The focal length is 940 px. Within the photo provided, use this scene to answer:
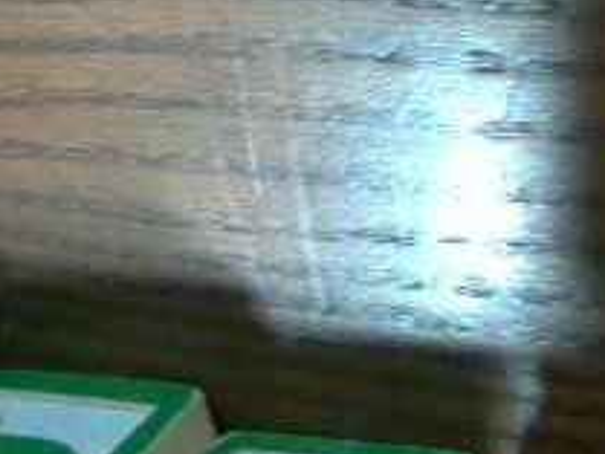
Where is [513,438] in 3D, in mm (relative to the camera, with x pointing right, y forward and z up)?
(20, 85, -20)

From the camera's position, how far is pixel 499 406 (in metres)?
0.085

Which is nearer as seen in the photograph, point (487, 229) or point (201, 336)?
point (487, 229)

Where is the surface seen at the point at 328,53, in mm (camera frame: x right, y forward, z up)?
(2, 77, 14)

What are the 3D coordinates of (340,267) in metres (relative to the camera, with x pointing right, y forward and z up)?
(0.004, 0.086, -0.004)

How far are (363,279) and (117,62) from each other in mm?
28

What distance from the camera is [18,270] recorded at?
0.105 m

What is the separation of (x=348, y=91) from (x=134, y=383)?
0.139 ft

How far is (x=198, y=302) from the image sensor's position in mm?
95

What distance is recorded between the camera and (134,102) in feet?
0.289

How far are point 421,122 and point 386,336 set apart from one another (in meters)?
0.022

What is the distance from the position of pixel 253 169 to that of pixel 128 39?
1.5 cm

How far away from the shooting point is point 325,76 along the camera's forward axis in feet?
0.256

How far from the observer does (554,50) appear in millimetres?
68

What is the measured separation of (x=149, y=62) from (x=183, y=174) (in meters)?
0.010

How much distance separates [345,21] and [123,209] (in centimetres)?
3.1

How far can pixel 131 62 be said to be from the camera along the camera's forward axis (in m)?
0.086

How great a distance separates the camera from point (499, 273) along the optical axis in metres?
0.078

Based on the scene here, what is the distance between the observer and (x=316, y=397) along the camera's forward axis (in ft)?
0.310

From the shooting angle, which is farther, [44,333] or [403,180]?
[44,333]
